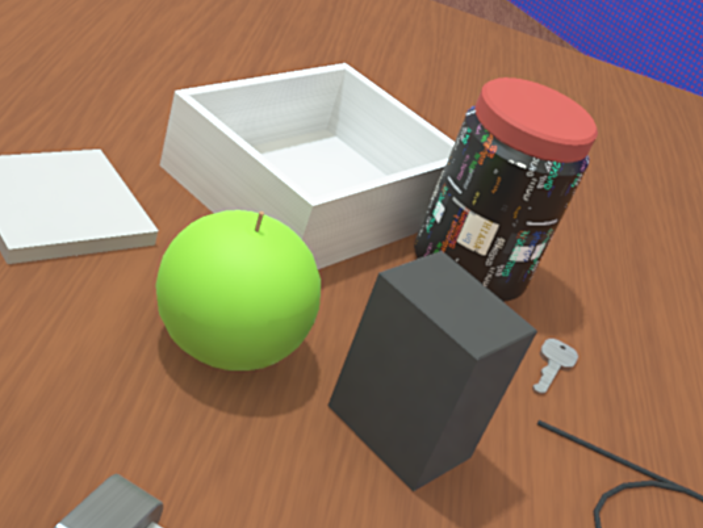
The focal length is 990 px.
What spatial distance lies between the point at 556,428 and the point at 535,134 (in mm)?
158

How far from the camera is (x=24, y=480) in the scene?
40.6 centimetres

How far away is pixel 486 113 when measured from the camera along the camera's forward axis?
21.55 inches

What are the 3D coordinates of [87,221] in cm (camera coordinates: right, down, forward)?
(-14.1, -2.3, 53.7)

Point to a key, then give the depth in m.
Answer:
[555,361], 0.570 m

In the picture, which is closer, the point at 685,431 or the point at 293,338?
the point at 293,338

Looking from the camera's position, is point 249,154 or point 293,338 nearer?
point 293,338

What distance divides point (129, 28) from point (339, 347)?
0.355m

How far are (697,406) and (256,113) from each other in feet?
1.080

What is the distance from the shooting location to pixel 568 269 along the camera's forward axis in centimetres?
66.3

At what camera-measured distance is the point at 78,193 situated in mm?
555

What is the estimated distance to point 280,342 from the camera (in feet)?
1.513

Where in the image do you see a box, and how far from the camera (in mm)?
[429,367], 433 mm

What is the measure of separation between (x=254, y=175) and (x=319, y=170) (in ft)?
0.362

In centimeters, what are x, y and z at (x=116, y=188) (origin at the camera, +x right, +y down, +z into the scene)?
(-13.3, -4.3, 56.9)

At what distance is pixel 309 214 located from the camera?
539mm

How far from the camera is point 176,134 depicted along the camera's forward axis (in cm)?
60.0

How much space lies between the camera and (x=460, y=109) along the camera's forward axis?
816 millimetres

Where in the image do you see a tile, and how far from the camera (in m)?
[54, 205], 0.540 m
